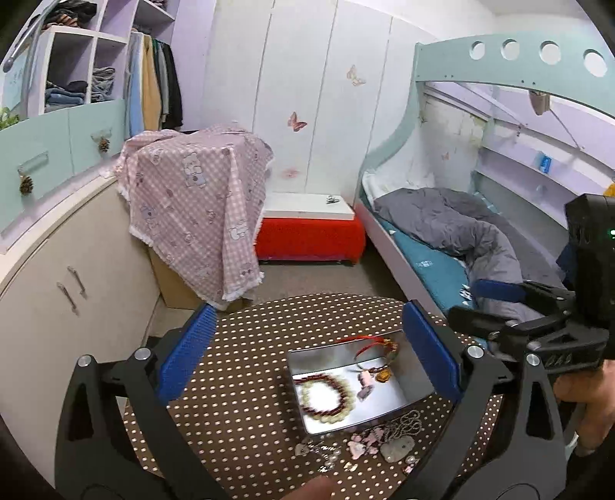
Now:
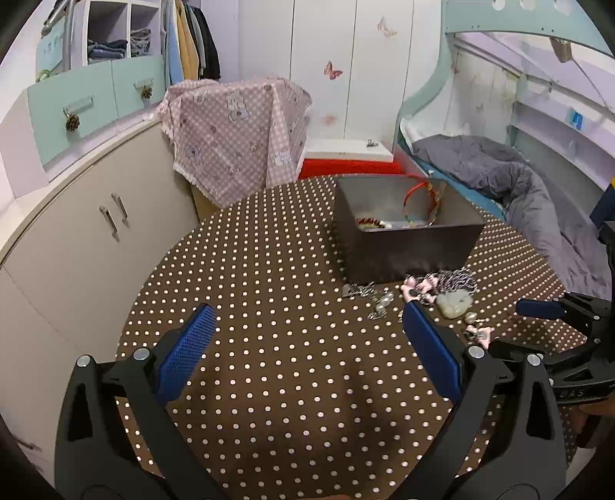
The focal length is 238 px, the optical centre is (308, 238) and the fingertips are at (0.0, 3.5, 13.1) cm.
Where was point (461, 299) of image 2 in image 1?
[403, 445]
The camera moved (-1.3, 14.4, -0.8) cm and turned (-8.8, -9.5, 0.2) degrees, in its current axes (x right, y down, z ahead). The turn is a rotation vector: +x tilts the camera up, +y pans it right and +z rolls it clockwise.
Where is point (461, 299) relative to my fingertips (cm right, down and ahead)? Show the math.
In image 1: (403, 445)
Lens distortion: too large to triangulate
Depth ≈ 19.2 cm
Right of the camera ≈ 15.0 cm
Down from the camera ≈ 6.0 cm
Offset = (right, down, depth) − fingertips = (15.0, 6.0, 19.2) − (0.0, 3.5, 13.1) = (15.0, 2.5, 6.1) cm
Would closing now pinch that exact spot? no
